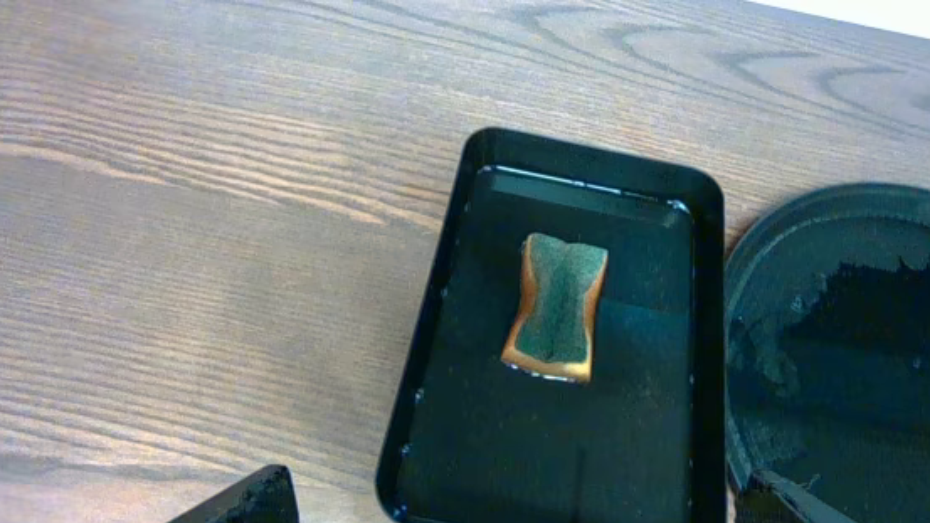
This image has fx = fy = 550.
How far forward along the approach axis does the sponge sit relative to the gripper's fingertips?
8.6 inches

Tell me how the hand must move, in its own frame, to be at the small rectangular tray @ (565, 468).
1.1 inches to the right, 6.3 inches down, 7.1 inches forward

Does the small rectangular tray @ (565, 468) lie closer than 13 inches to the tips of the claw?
yes

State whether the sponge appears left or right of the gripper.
right

